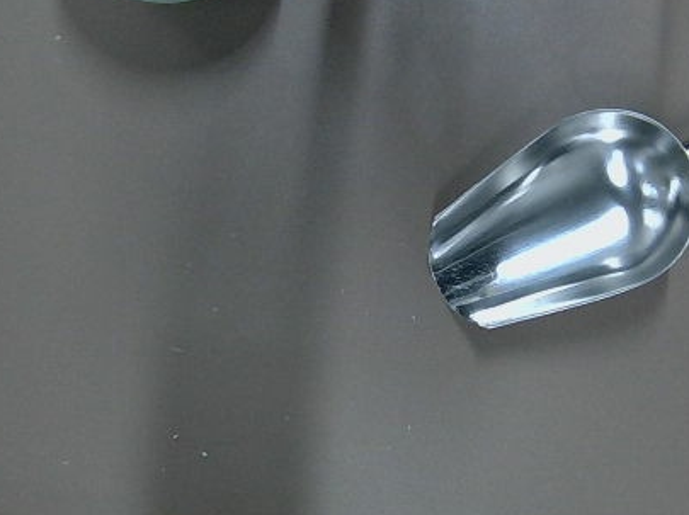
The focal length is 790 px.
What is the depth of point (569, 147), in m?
0.43
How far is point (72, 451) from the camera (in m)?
0.45
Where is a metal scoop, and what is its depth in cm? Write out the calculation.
Position in the image: (570, 243)
Edges: (619, 108), (678, 257)
Apparent span = sqrt((678 - 619)^2 + (257 - 108)^2) = 160 px
Real span ≈ 8.6 cm
Depth = focal length * real span / apparent span = 790 * 8.6 / 160 = 42.5 cm
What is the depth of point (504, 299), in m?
0.44
